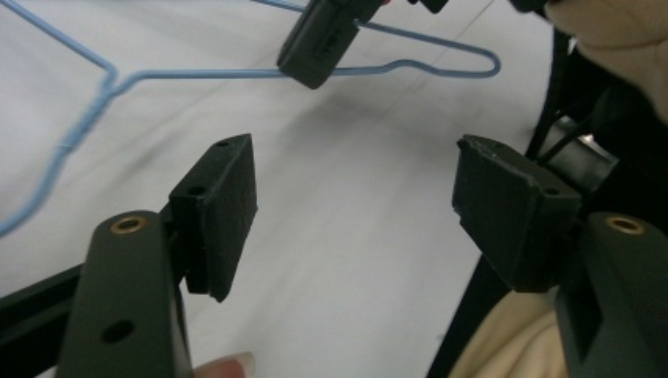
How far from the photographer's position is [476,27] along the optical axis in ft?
1.166

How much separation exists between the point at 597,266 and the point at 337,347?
5.19 inches

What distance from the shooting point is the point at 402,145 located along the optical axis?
0.248 metres

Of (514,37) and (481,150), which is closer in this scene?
(481,150)

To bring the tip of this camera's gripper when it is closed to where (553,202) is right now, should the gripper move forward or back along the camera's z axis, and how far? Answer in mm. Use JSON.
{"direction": "back", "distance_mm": 31}

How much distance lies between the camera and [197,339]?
0.502 feet

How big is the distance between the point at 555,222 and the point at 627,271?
2.0 cm

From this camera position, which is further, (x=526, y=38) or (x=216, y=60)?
(x=526, y=38)

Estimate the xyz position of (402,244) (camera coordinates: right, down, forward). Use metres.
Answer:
(0.042, 0.034, 0.208)

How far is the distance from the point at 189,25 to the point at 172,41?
21 mm

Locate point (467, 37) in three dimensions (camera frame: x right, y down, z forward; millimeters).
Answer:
(134, -153, 342)

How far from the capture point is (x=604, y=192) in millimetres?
312

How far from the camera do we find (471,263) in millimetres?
216

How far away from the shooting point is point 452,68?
310 millimetres

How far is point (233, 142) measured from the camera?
0.336 feet

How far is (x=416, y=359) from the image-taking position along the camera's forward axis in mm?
178

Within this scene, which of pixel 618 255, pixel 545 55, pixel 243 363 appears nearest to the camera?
pixel 618 255

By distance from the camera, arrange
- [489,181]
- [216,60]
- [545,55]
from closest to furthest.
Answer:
1. [489,181]
2. [216,60]
3. [545,55]

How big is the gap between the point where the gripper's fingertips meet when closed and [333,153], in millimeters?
119

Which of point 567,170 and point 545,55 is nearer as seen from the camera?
point 567,170

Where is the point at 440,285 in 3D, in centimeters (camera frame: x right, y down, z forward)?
(6.3, 5.7, 20.2)

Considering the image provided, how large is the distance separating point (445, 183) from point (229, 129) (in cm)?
15.1

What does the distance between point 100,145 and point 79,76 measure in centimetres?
5.1

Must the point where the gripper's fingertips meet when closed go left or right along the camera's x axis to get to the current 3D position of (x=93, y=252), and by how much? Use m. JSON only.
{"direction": "left", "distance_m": 0.051}

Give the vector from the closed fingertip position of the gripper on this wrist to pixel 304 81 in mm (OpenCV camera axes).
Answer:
(-20, -51, 68)

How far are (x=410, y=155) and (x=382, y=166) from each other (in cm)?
2.7

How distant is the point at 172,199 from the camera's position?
2.96 inches
